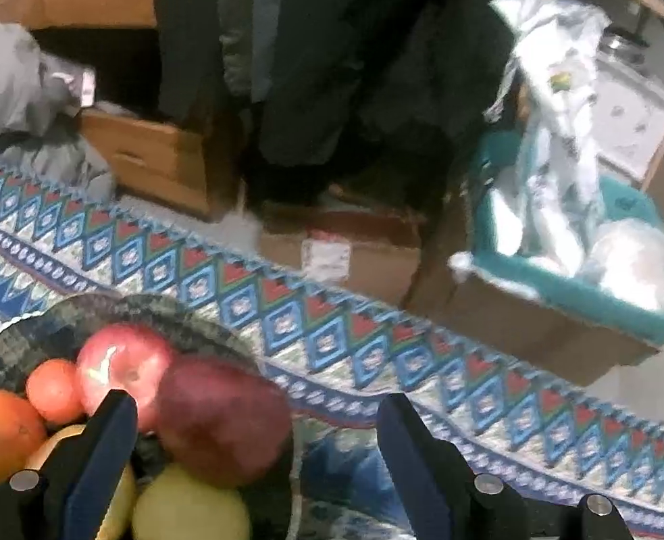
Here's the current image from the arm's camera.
Operator: For this image, determine the depth of pixel <473, 365>.
Robot: around 28.9 cm
Operator: Between pixel <521, 67> and pixel <303, 38>, what's the distance?
Robot: around 23.6 cm
Operator: Tell me which of pixel <291, 507> and pixel <44, 81> is more distant from the lens.
Robot: pixel <44, 81>
Operator: What's the depth of pixel <521, 67> in this frame?
Robot: around 37.2 cm
